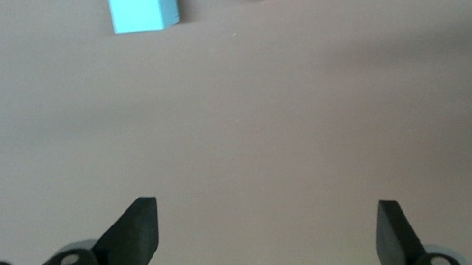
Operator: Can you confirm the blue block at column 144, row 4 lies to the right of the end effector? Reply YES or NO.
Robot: NO
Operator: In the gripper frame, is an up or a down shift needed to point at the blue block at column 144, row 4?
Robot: It's up.
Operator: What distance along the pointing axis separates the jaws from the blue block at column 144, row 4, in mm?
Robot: 279 millimeters more.
